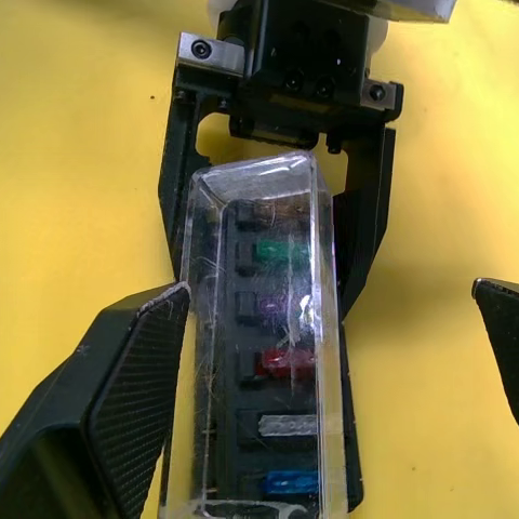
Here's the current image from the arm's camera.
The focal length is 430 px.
What's your best estimate of how long the red fuse seen at column 279, row 362 is? Tell me briefly.
Roughly 1.5 centimeters.
